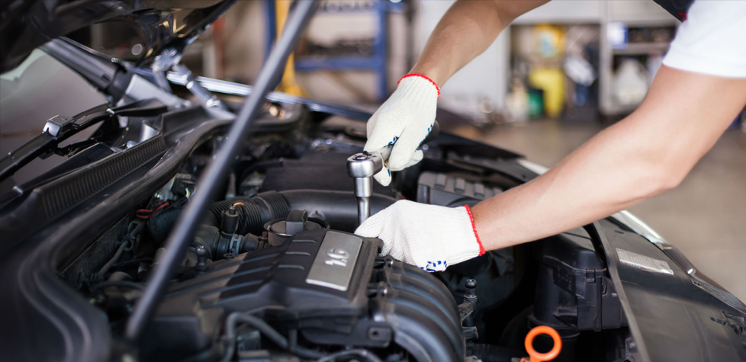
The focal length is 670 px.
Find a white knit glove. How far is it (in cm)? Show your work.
Position in the image: (425, 235)
Edge pixels: (358, 227), (481, 244)
Span in pixels = √((481 - 358)² + (244 - 227)²) = 124 px
Physical span ≈ 17.7 cm
Distance from the camera = focal length · physical span / span in pixels = 670 · 17.7 / 124 = 95.6 cm
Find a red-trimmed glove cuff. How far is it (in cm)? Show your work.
Position in the image: (475, 231)
Edge pixels: (466, 205), (483, 254)
Span in pixels = √((483 - 466)² + (254 - 205)²) = 52 px
Physical span ≈ 7.4 cm
Distance from the camera = focal length · physical span / span in pixels = 670 · 7.4 / 52 = 95.3 cm
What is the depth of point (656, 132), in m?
0.840
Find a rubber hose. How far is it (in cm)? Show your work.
Position in the image: (294, 200)
Edge pixels: (209, 213), (395, 200)
Span in pixels = √((395 - 209)² + (213 - 200)²) = 186 px
Physical span ≈ 31.1 cm
Distance from the camera = focal length · physical span / span in pixels = 670 · 31.1 / 186 = 112.0 cm
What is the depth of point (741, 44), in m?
0.802
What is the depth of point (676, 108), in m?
0.830
